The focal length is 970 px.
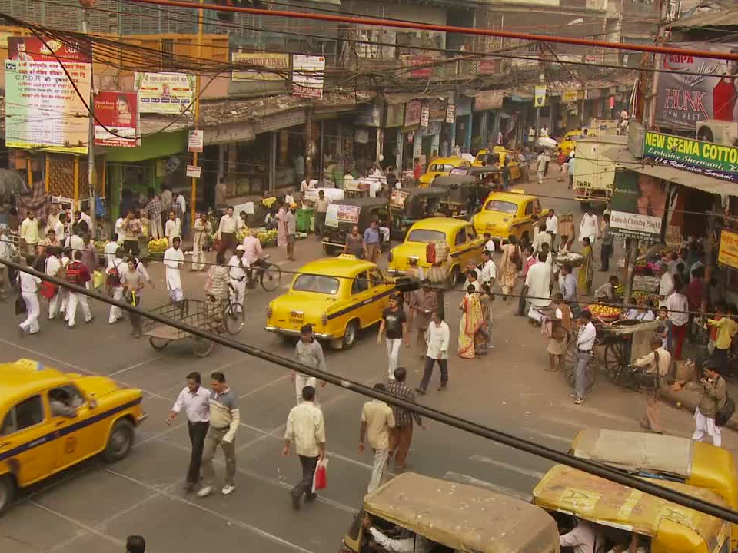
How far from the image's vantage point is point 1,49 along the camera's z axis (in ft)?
102

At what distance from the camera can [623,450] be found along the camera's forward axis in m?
10.5

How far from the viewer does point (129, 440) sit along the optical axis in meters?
12.6

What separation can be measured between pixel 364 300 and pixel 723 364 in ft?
20.9

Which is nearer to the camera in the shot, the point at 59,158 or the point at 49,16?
the point at 59,158

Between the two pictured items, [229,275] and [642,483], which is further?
[229,275]

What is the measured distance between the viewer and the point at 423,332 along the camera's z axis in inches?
706

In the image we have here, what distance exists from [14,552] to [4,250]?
10936 mm

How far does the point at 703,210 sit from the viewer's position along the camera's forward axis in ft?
69.5

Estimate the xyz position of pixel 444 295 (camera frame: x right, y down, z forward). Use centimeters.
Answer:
(171, 42, 2198)

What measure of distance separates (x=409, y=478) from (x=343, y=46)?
35675 millimetres

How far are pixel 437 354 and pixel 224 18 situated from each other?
2641 centimetres

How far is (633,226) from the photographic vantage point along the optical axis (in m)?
18.8

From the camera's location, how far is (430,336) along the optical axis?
15.4 meters

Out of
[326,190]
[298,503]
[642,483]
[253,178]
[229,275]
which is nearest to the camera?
[642,483]

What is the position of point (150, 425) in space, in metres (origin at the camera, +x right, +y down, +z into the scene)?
(-3.09, 2.11, 13.65)

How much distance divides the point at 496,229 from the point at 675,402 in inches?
447

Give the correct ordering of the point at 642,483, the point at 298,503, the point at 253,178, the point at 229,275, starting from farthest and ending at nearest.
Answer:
the point at 253,178
the point at 229,275
the point at 298,503
the point at 642,483

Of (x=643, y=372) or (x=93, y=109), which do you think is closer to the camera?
(x=643, y=372)

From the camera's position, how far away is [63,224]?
23.2m

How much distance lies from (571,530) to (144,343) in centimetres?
1016

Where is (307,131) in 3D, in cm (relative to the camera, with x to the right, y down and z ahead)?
(-223, -528, 3539)

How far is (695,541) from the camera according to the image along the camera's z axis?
8.63m
